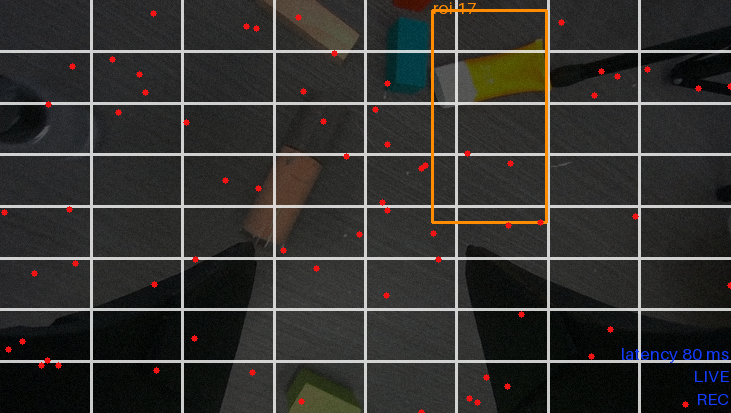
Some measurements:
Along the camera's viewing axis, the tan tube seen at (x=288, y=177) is twenty-five centimetres out.
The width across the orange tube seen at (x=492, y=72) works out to three centimetres.
